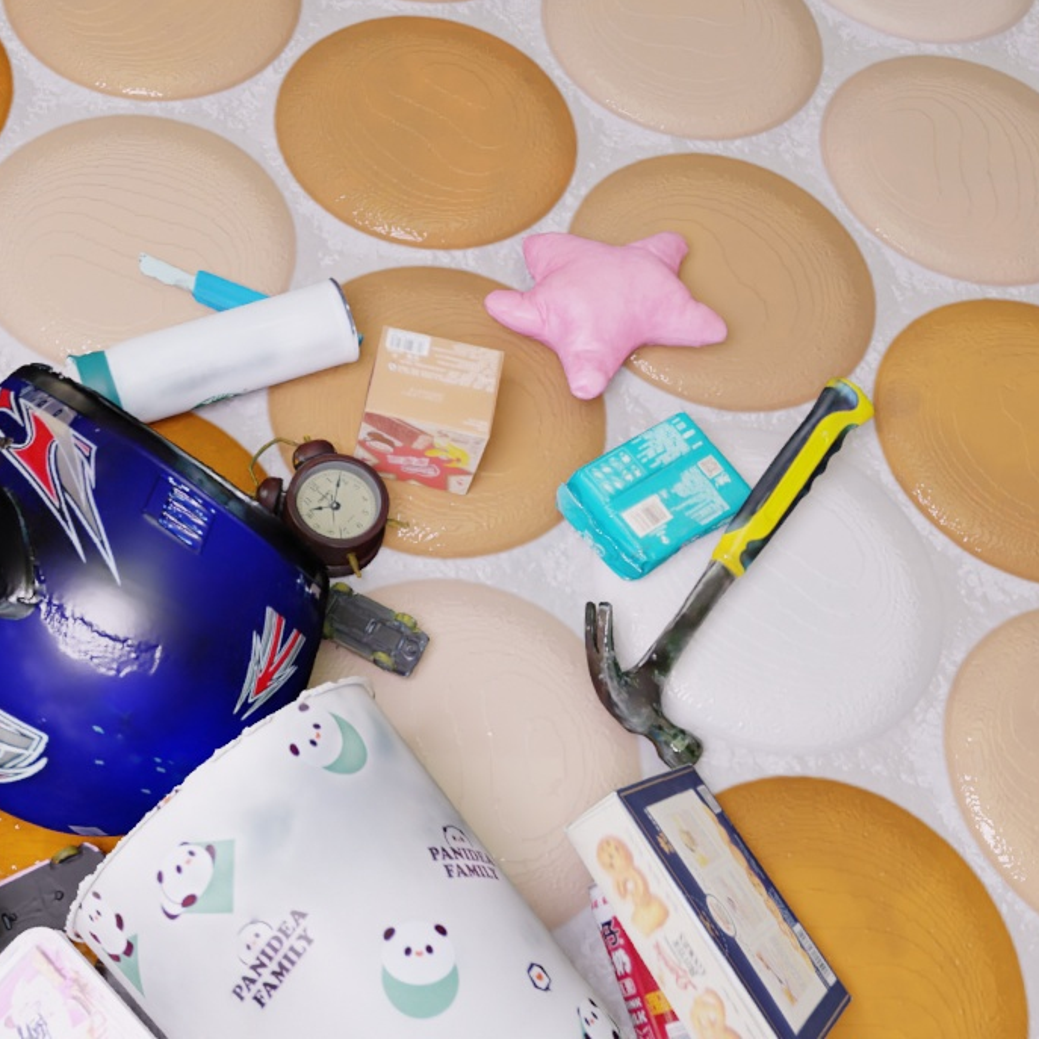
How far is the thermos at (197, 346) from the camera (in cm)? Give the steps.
Edges: (82, 385), (348, 306)
Real size across the line of sight: about 21.0 cm
Apparent size = sqrt((348 - 82)^2 + (385 - 306)^2) = 277 px
Focal length: about 1390 px
Depth = focal length * real size / apparent size = 1390 * 21.0 / 277 = 105.4 cm
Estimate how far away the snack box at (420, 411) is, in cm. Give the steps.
Edges: (445, 338), (412, 482)
Real size across the line of sight: about 11.1 cm
Apparent size = sqrt((445 - 412)^2 + (482 - 338)^2) = 148 px
Depth = focal length * real size / apparent size = 1390 * 11.1 / 148 = 104.2 cm
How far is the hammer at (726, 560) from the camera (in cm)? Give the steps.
Edges: (847, 378), (657, 755)
Real size across the line of sight: about 30.7 cm
Apparent size = sqrt((847 - 657)^2 + (755 - 378)^2) = 422 px
Depth = focal length * real size / apparent size = 1390 * 30.7 / 422 = 101.1 cm
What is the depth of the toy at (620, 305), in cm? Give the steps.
Edges: (491, 316), (719, 316)
Real size across the line of sight: about 18.5 cm
Apparent size = 719 - 491 = 228 px
Depth = focal length * real size / apparent size = 1390 * 18.5 / 228 = 112.8 cm
